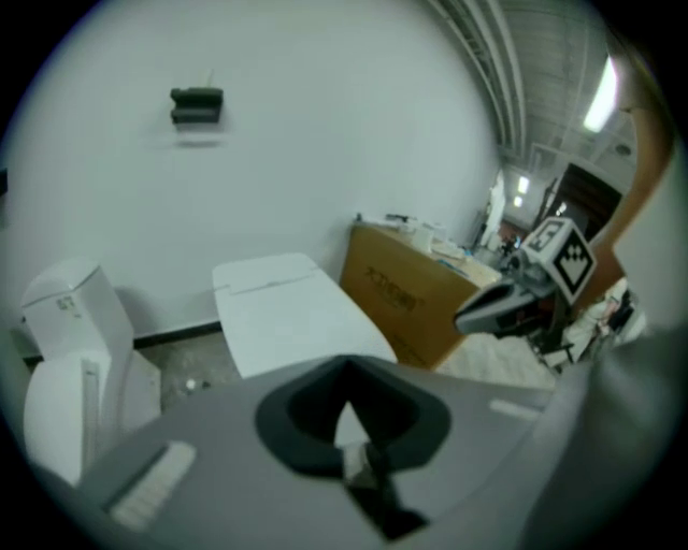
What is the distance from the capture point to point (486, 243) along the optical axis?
4.641 metres

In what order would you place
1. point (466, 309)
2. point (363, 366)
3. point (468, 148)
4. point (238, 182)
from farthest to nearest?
point (468, 148), point (238, 182), point (466, 309), point (363, 366)

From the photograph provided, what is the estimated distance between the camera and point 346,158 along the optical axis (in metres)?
0.699

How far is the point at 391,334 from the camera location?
2.757 feet

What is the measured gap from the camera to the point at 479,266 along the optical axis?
79.9 cm

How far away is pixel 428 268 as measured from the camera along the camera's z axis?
2.062ft

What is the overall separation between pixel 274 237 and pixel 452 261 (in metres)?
0.874

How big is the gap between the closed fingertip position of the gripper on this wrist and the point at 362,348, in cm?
32.4

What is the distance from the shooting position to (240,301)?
16.36 inches

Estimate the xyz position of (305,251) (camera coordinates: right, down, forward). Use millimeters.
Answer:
(-223, -137, 871)

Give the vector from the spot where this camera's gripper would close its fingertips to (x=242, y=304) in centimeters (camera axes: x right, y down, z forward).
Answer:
(-30.3, 2.6, 30.0)

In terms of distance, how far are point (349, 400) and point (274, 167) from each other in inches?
29.75

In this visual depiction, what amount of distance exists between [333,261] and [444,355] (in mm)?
803

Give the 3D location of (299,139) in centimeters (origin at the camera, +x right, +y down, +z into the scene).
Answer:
(-19.3, -56.8, 53.3)

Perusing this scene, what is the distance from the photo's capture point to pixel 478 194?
2155 millimetres

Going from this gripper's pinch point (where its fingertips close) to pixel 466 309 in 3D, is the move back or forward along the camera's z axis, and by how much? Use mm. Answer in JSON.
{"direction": "forward", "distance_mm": 78}

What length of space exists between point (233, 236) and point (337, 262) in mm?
626

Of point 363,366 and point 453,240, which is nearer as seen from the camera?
point 363,366

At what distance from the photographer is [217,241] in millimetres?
563

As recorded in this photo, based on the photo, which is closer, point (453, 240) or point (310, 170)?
point (310, 170)

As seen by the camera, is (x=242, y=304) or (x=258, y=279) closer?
(x=242, y=304)

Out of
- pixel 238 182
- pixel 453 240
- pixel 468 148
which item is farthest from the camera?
pixel 453 240

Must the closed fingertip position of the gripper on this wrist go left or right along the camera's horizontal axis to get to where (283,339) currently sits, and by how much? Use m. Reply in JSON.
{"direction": "left", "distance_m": 0.162}

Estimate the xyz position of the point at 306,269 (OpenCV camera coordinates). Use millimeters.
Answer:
(-158, -30, 636)

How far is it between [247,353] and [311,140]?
0.802 metres

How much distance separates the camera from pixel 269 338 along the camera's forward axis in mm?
355

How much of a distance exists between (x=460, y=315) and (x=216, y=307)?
979mm
